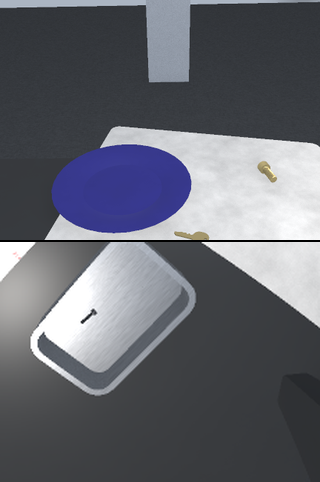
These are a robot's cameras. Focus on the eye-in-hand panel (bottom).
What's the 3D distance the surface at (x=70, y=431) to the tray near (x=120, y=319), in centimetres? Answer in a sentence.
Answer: The actual distance between the surface at (x=70, y=431) and the tray near (x=120, y=319) is close to 14 centimetres.
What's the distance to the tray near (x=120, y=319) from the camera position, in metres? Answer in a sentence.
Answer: The tray near (x=120, y=319) is at a depth of 0.29 metres.
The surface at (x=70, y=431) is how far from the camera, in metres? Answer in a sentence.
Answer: The distance from the camera to the surface at (x=70, y=431) is 0.35 metres.
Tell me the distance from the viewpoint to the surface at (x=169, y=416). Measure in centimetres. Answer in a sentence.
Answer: From the viewpoint of this photo, the surface at (x=169, y=416) is 35 centimetres away.
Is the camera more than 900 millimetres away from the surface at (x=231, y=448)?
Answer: no
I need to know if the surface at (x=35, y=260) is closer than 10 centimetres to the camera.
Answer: no
